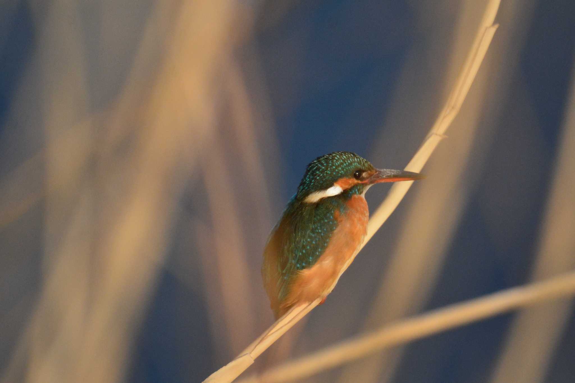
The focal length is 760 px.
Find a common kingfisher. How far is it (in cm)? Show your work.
Position in the image: (321, 228)
Opposite edges: (272, 309), (364, 158)
Size in pixels = √((364 − 272)² + (309 − 158)²) = 177 px
Actual size ≈ 11.4 cm
Depth = focal length × actual size / size in pixels = 760 × 11.4 / 177 = 48.9 cm
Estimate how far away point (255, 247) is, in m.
0.528
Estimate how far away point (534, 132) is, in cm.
59.1
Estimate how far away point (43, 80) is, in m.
0.469
